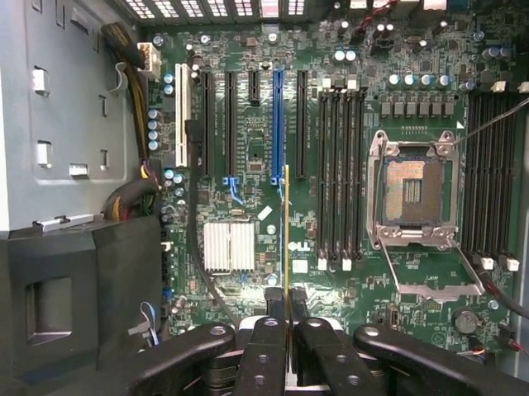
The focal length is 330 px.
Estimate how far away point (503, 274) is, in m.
0.281
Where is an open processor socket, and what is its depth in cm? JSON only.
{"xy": [412, 185], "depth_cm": 27.8}
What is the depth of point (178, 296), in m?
0.299
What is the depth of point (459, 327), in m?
0.282
